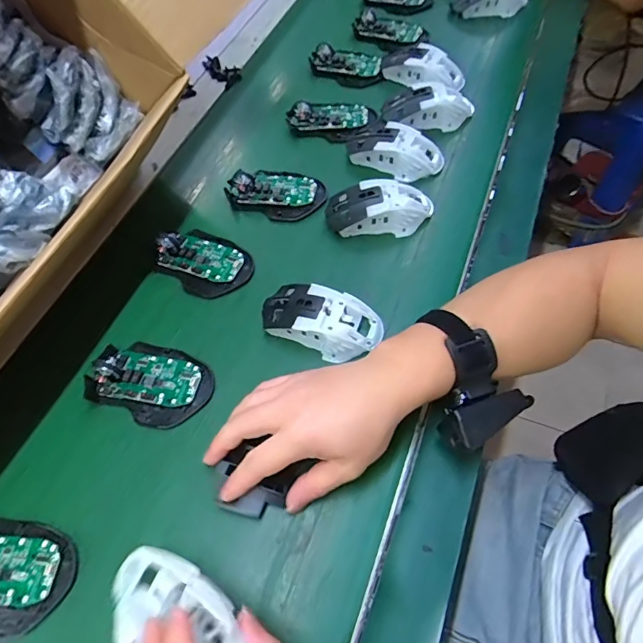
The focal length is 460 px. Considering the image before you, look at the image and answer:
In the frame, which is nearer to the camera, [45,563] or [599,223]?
[45,563]

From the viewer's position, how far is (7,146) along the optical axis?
18.28 inches

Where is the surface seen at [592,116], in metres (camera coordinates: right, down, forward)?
(0.612, -0.464, 1.030)

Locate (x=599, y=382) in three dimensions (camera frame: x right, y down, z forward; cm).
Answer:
(63.5, 14.0, 104.1)

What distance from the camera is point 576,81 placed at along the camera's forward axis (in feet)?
2.98

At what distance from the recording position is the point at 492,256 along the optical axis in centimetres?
47.1

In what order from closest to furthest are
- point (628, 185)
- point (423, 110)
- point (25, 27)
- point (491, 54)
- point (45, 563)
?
point (45, 563) < point (25, 27) < point (423, 110) < point (491, 54) < point (628, 185)

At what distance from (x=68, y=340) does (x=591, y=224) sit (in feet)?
4.10

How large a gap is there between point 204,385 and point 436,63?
506 millimetres

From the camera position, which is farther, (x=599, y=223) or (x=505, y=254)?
(x=599, y=223)

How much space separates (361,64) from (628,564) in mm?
652

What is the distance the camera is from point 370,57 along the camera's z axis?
65.7 cm

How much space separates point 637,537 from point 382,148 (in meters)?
0.45

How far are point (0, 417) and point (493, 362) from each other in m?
0.63

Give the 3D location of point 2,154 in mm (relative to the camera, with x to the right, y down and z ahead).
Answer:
(-328, -172, 468)

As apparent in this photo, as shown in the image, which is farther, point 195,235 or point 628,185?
point 628,185

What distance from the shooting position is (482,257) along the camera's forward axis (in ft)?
1.56

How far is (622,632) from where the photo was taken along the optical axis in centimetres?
34.2

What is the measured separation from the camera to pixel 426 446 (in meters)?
0.37

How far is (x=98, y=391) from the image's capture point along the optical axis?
16.20 inches

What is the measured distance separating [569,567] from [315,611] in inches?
9.52

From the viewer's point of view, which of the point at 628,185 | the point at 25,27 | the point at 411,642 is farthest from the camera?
the point at 628,185

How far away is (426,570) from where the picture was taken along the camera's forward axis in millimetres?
336
